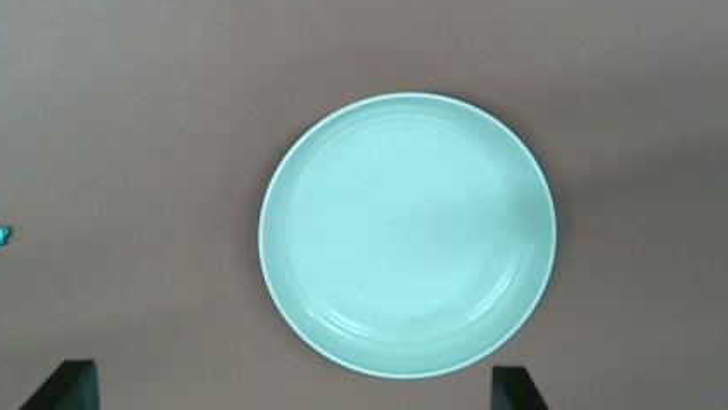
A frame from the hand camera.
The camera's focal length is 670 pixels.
Q: How much lateral travel brings the tool tip in line with the blue plate near (407, 218)?
1: 5.6 centimetres left
2: 5.6 centimetres right
A: 2
Q: how far till the fingertips are even with the blue plate near (407, 218)
1: 29.6 centimetres
2: 10.8 centimetres
3: 17.9 centimetres
A: 1
